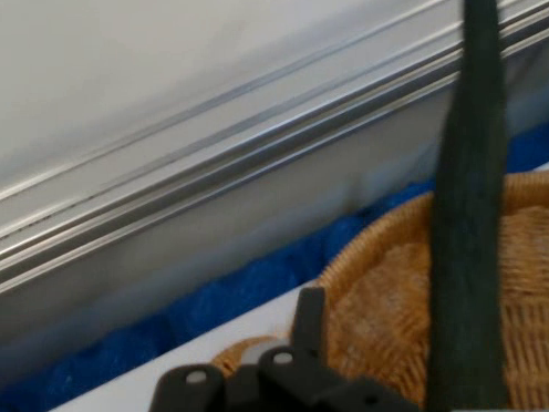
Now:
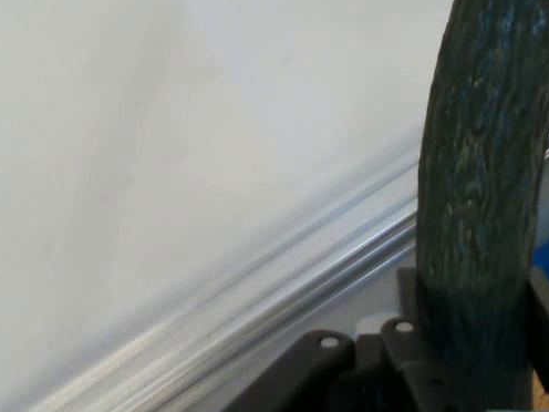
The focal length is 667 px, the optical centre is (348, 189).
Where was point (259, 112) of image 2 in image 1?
out of view
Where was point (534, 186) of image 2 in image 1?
moved
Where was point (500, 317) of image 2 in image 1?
moved
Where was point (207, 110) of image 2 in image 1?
out of view
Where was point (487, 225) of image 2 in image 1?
moved
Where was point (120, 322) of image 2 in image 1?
[70, 140]
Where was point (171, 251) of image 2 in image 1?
[141, 64]
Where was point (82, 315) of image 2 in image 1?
[27, 122]
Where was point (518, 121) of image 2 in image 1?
moved
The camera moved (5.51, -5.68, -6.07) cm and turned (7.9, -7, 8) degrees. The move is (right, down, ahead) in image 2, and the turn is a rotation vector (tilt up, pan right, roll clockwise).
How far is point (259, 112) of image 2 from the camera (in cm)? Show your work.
Match in image 1: out of view, so can't triangulate
Depth by eye ≈ 51.9 cm
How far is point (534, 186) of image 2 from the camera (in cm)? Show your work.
Match in image 1: it moved, so can't triangulate
Depth by eye ≈ 15.6 cm
